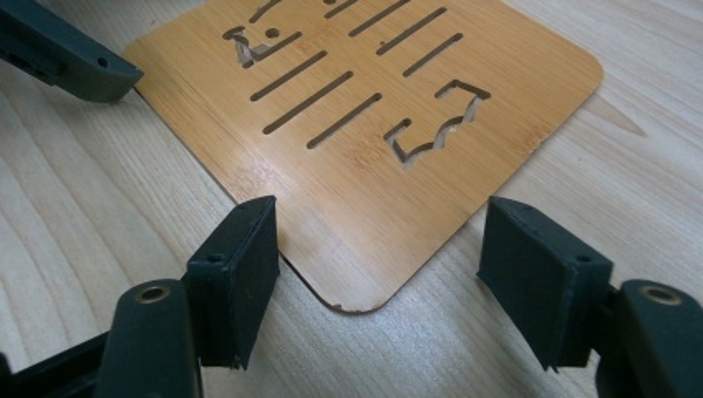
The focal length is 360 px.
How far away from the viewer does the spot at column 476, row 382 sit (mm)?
About 93 millimeters from the camera.

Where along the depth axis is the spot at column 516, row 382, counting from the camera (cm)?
It's 9.3 centimeters away.

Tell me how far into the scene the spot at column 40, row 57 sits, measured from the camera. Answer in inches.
4.2 inches, roughly.

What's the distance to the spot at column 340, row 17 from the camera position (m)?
Close to 0.151 meters.

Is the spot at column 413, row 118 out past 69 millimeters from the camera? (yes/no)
yes

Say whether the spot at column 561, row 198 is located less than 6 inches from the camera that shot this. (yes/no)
yes

